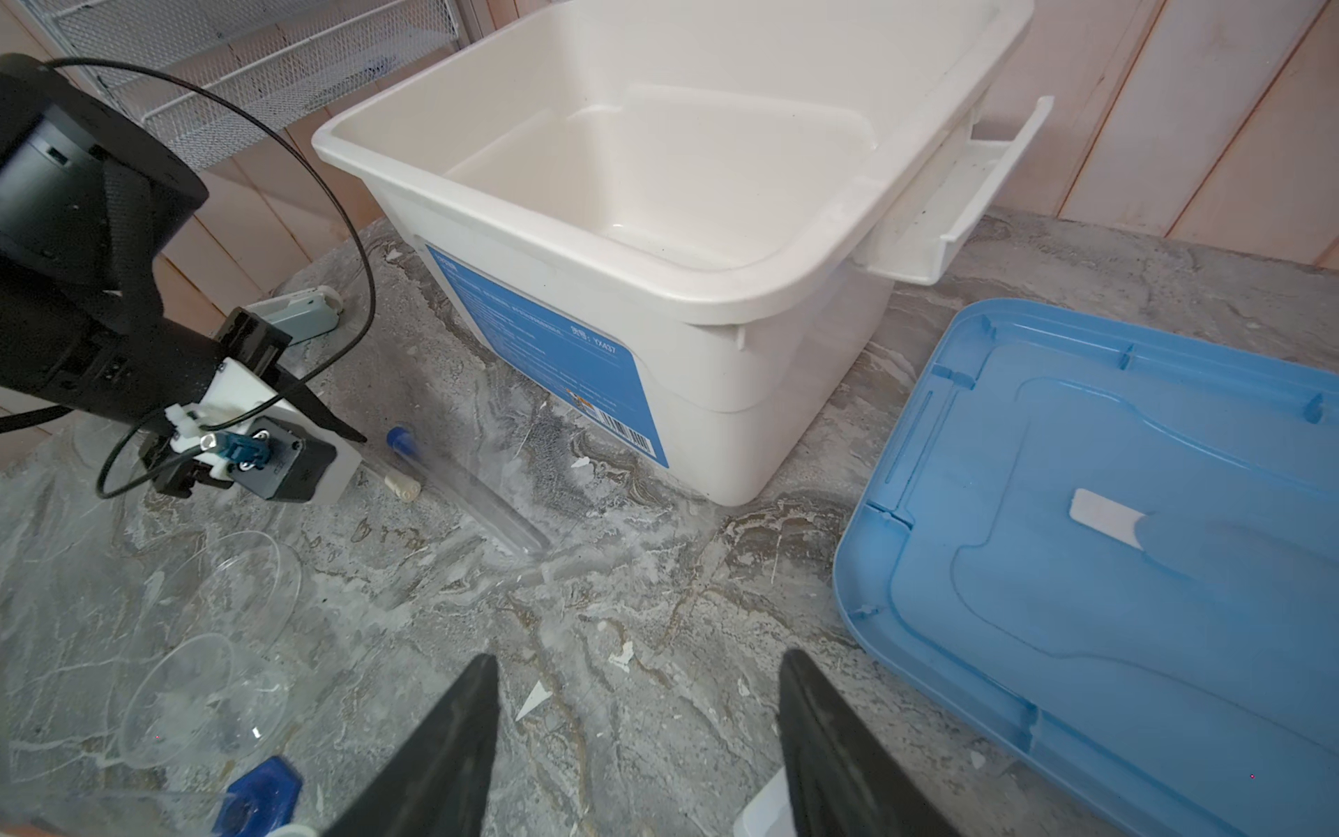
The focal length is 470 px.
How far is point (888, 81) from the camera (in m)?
0.254
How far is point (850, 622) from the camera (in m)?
0.213
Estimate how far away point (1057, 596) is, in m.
0.214
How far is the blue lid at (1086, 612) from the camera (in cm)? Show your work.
Physical size ≈ 24.7 cm
Endpoints: (1086, 315), (1086, 801)
Size in the image = 801 - 315 = 486 px
Depth = focal length * physical size / size in the image = 470 * 24.7 / 486 = 23.9 cm
